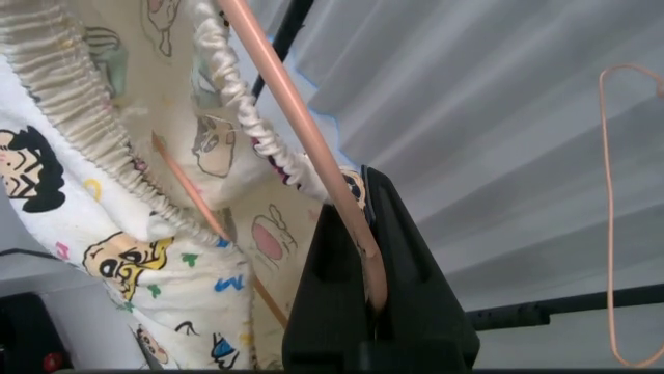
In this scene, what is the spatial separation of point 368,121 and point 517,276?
32.00 inches

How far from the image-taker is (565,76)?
84.7 cm

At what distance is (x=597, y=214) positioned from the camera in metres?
0.881

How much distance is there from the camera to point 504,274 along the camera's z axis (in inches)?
45.06

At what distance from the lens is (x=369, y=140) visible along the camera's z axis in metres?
1.462

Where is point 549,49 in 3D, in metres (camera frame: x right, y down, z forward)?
(0.570, -0.359, 0.853)

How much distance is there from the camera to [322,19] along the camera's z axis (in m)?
1.435

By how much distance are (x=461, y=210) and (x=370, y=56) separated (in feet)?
2.233

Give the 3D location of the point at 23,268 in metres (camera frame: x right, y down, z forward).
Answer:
(-0.564, 0.148, 0.613)

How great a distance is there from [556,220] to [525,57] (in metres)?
0.469

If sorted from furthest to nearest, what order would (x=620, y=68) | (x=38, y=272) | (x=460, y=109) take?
(x=460, y=109)
(x=620, y=68)
(x=38, y=272)

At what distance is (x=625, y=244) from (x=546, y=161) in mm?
281

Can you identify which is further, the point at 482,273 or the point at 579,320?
the point at 482,273

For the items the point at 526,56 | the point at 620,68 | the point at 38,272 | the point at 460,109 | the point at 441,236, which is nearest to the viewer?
the point at 38,272

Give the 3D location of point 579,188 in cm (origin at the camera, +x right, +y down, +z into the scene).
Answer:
(67.7, 0.0, 89.3)

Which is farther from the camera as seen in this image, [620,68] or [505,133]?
[505,133]

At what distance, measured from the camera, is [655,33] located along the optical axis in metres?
0.697

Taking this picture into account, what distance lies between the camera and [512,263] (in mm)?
1107

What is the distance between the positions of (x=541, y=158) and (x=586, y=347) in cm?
61.7

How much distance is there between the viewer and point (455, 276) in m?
1.342

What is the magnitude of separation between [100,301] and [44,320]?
0.085 m

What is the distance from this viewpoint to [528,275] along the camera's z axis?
3.524 ft

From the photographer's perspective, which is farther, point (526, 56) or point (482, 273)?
point (482, 273)
